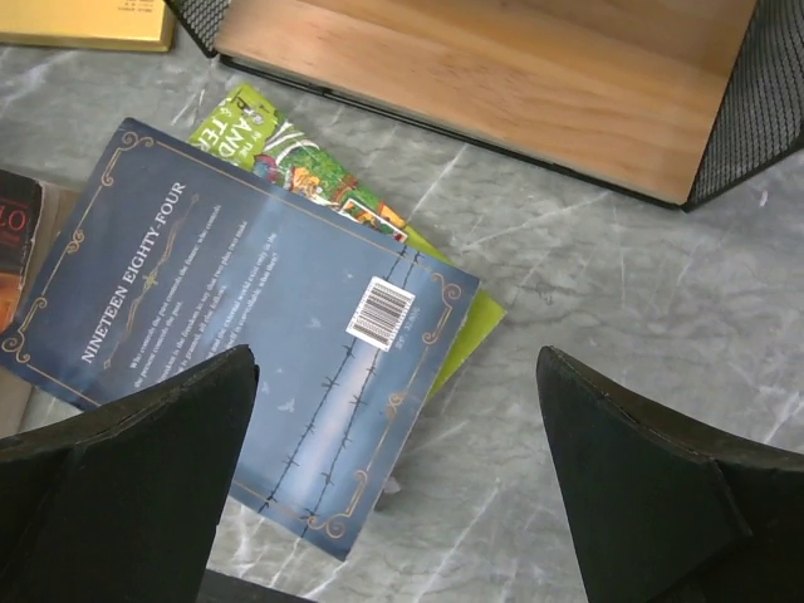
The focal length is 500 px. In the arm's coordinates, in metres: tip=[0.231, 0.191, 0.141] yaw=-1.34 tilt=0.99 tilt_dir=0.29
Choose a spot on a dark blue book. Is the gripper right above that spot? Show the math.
Dark blue book: pixel (253, 315)
Where the gripper would land: (421, 357)
Gap right in the image ≈ -0.084 m
Gap up in the image ≈ 0.021 m
Image right, in the arm's axes = (cos(yaw), sin(yaw)) = (cos(-1.34), sin(-1.34)) = (0.229, -0.973)
Image up, in the arm's axes = (-sin(yaw), cos(yaw)) = (0.973, 0.229)
Move = gap right × image right + gap up × image up = -0.084 × (0.229, -0.973) + 0.021 × (0.973, 0.229) = (0.001, 0.087) m
Target = tip + move = (0.231, 0.191) + (0.001, 0.087) = (0.232, 0.278) m
Length of the move = √(0.001² + 0.087²) = 0.087 m
Lined up (within 0.02 m)? 0.087 ≥ 0.02, so no
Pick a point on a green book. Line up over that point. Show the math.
Green book: pixel (308, 163)
Where the gripper would land: (421, 357)
Gap right in the image ≈ -0.064 m
Gap up in the image ≈ 0.105 m
Image right, in the arm's axes = (cos(yaw), sin(yaw)) = (cos(-1.34), sin(-1.34)) = (0.229, -0.973)
Image up, in the arm's axes = (-sin(yaw), cos(yaw)) = (0.973, 0.229)
Move = gap right × image right + gap up × image up = -0.064 × (0.229, -0.973) + 0.105 × (0.973, 0.229) = (0.088, 0.086) m
Target = tip + move = (0.231, 0.191) + (0.088, 0.086) = (0.319, 0.277) m
Length of the move = √(0.088² + 0.086²) = 0.123 m
Already lined up (within 0.02 m)? 0.123 ≥ 0.02, so no
